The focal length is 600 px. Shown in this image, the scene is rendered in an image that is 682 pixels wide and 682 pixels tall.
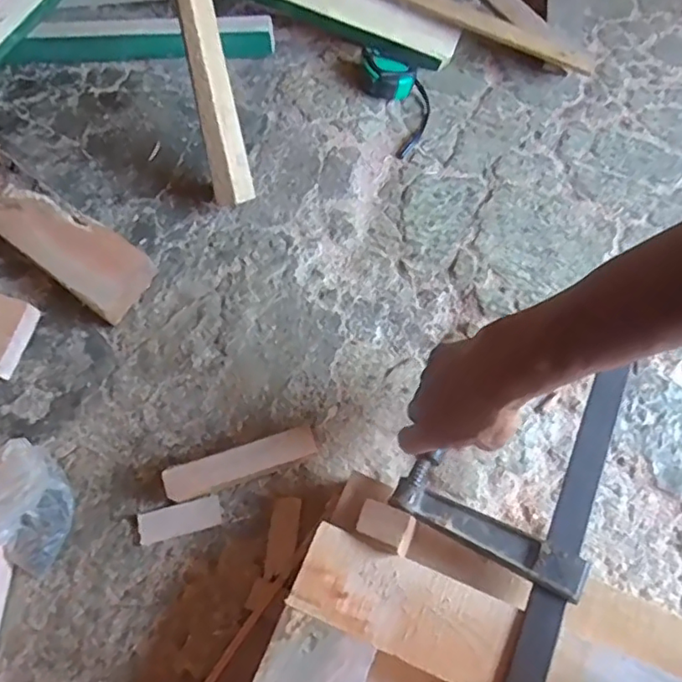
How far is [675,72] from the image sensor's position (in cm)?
81.4

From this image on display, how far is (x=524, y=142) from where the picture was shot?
2.520ft

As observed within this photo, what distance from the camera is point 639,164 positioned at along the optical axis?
0.755 metres

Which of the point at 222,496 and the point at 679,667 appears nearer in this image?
the point at 679,667

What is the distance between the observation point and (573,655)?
45.6 cm

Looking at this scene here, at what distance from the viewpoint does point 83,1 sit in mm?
863

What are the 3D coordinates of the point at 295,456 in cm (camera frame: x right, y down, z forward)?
(-4.5, 11.3, 58.8)

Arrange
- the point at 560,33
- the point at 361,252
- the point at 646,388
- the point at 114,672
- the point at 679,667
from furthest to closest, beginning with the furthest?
the point at 560,33 > the point at 361,252 > the point at 646,388 > the point at 114,672 > the point at 679,667

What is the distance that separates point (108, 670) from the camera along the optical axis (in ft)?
1.741

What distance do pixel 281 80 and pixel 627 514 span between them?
669 mm

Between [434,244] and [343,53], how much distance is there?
32.0 centimetres

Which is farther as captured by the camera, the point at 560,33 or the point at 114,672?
the point at 560,33

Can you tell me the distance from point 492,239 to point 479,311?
0.312 feet

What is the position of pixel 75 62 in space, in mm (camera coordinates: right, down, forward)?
(-368, -386, 832)

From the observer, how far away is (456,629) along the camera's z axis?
46.4cm

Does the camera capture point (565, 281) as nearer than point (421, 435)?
No

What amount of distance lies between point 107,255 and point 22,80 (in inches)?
13.79

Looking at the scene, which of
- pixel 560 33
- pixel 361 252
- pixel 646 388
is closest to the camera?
pixel 646 388

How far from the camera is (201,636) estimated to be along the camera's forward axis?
1.802 feet

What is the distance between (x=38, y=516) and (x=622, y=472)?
0.574 metres

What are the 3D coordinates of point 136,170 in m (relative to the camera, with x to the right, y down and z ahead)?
(-0.257, -0.215, 0.755)

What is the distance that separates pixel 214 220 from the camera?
723 mm

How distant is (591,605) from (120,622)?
0.413 metres
